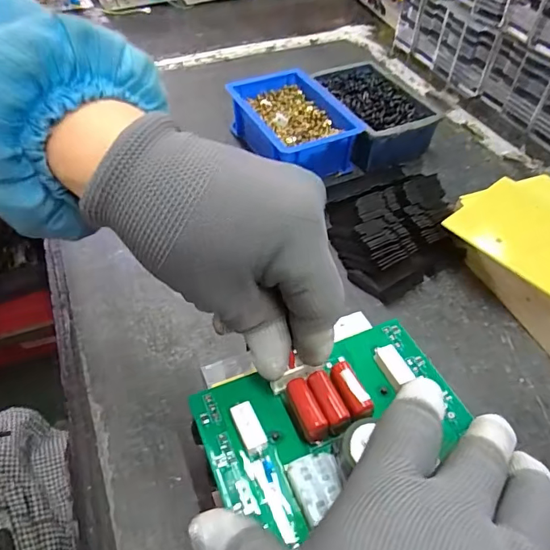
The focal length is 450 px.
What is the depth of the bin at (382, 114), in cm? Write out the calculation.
Edge pixels: (362, 62), (407, 162)
Physical size ≈ 12.6 cm
Size in pixels = √((407 − 362)² + (162 − 62)²) = 110 px
Distance from the camera = focal length × physical size / size in pixels = 450 × 12.6 / 110 = 51.5 cm
